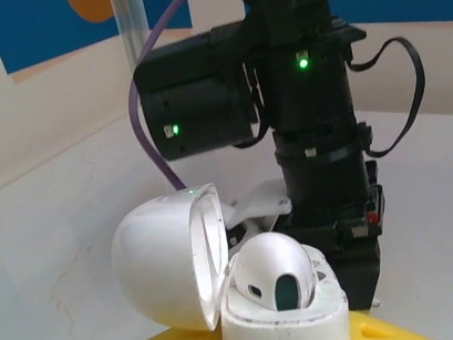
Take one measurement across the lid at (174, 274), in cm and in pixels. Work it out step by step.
Actual size ≈ 2.1 cm
Opposite edges: (160, 197), (184, 328)
Apparent size = sqrt((184 - 160)^2 + (328 - 197)^2) = 133 px
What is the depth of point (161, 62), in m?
0.246
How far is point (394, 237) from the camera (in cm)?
41.6
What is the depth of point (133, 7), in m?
0.810
